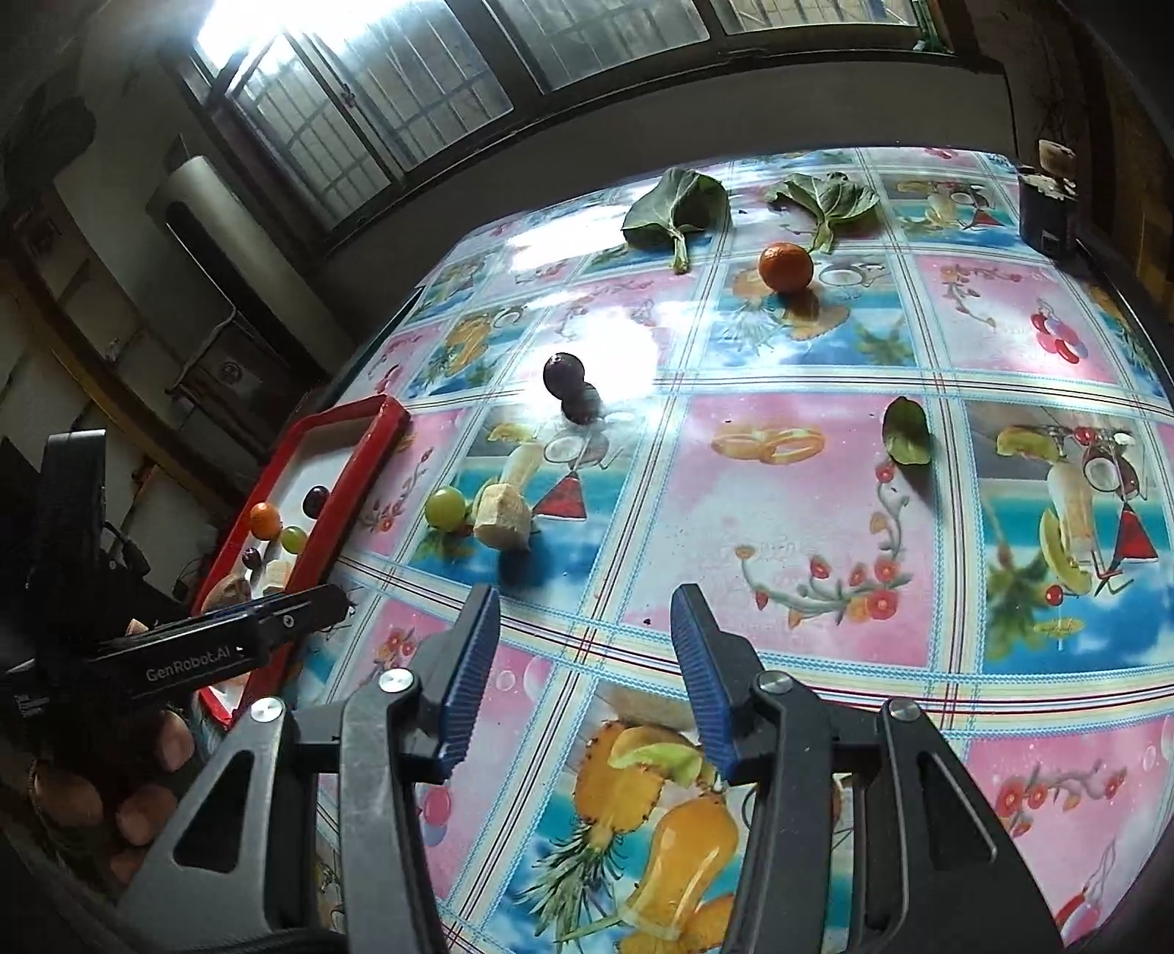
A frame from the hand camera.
The Euclidean distance from the dark fruit at (x=564, y=372) to the banana chunk at (x=503, y=518) measures 10 centimeters.
The depth of the banana chunk at (x=503, y=518) is 21 centimeters.
Measured in 3D, the distance from the green grape at (x=446, y=508) to the tangerine at (x=784, y=263) is 25 centimeters.
